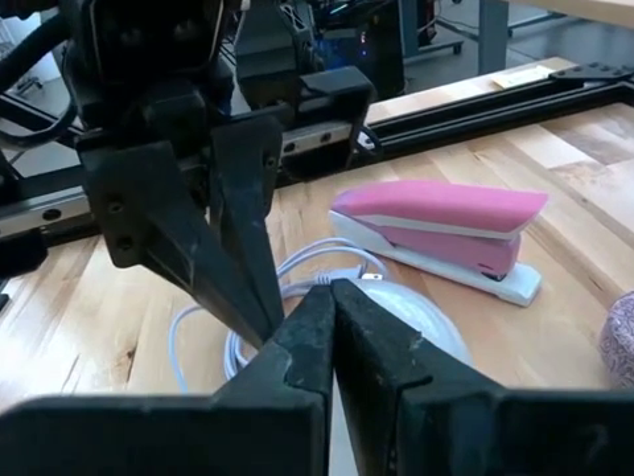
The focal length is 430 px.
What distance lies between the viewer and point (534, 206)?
24.6 centimetres

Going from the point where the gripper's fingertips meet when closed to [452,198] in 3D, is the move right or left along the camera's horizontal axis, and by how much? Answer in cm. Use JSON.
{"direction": "right", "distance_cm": 8.0}

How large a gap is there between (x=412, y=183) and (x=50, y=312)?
1.088 ft

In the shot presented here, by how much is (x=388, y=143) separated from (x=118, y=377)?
0.345m

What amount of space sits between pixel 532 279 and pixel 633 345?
0.078 m

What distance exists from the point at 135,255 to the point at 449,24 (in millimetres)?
3002

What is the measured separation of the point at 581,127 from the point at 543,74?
0.414 feet

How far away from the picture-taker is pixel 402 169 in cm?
45.3

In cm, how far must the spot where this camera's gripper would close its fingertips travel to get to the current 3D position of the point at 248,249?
4.7

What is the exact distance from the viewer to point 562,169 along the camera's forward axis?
39.9 cm

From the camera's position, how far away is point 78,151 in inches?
5.89

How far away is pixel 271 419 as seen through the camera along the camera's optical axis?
0.113ft

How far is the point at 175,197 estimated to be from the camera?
0.145 meters

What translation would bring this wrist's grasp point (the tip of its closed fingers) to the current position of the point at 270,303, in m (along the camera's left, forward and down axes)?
(0.020, 0.031, 0.003)

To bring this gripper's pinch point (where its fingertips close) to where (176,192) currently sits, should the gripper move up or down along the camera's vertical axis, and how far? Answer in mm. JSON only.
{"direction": "up", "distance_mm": 34}

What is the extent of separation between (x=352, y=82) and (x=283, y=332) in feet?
0.521

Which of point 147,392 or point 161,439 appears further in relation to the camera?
point 147,392

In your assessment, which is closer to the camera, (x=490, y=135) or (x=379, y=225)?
(x=379, y=225)

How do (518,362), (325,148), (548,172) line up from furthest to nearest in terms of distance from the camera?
(548,172) → (518,362) → (325,148)

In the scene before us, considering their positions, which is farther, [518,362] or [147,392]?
[147,392]

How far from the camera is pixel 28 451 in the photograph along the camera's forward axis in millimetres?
34

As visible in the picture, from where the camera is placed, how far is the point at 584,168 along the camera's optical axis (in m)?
0.394

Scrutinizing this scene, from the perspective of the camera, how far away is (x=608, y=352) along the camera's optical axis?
8.96 inches

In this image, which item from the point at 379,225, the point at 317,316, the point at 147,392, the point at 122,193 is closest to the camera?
the point at 317,316

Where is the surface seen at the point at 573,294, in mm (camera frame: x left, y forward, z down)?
(-165, 286, 36)

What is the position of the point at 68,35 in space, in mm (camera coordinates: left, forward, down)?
(90, 150, -73)

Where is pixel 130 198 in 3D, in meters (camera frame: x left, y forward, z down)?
(0.064, 0.144, -0.013)
